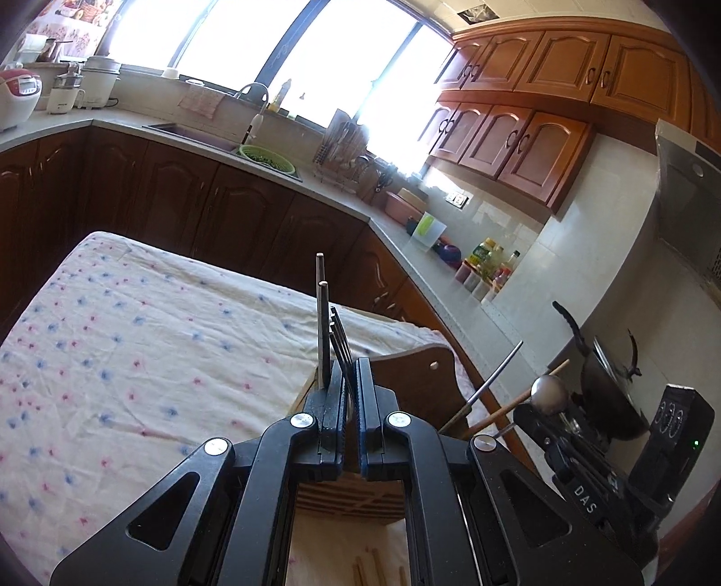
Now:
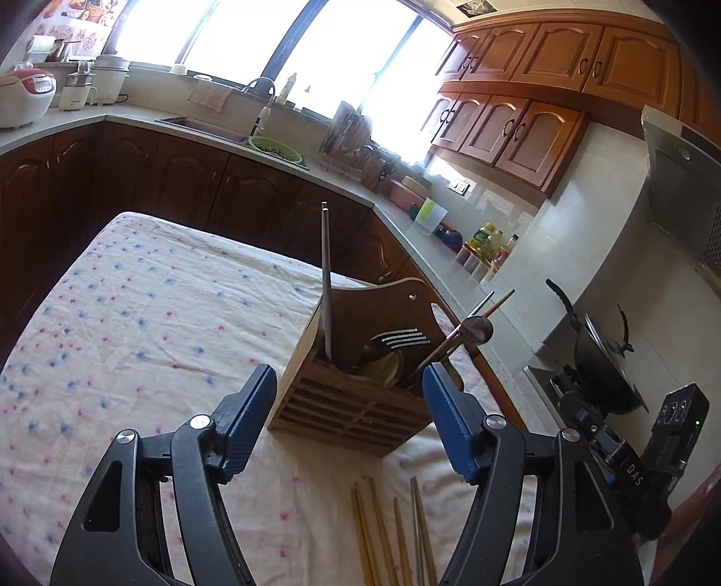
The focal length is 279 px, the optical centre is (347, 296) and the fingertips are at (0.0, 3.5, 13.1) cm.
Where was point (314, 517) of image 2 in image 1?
out of view
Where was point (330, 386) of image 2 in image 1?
[330, 485]
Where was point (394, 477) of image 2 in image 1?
[400, 544]
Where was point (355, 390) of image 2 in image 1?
[359, 487]
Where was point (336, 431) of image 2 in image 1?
[335, 512]
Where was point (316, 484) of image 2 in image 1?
[313, 566]
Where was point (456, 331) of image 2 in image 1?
[478, 395]
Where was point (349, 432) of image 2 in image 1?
[351, 512]
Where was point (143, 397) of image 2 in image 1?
[110, 472]
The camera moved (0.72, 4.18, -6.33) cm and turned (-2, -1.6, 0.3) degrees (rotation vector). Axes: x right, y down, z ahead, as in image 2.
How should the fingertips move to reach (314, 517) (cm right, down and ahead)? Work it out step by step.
In image 1: out of view, so can't triangulate
Depth by eye ≈ 19.4 cm
Right of the camera ≈ -2.9 cm
Down from the camera ≈ 20.3 cm
From the fingertips = (right, down, depth) − fingertips = (-2.9, 20.3, 19.4) − (0.0, 3.5, 13.1) = (-2.9, 16.8, 6.3) cm
Between the fingers? no
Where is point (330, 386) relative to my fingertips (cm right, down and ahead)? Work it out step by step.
In image 1: (330, 485)
Lens distortion: too large to triangulate
Depth by eye ≈ 21.6 cm
Right of the camera ≈ -1.3 cm
Down from the camera ≈ 7.3 cm
From the fingertips = (right, down, depth) − fingertips = (-1.3, 7.3, 21.6) − (0.0, 3.5, 13.1) = (-1.3, 3.8, 8.5) cm
Between the fingers? no
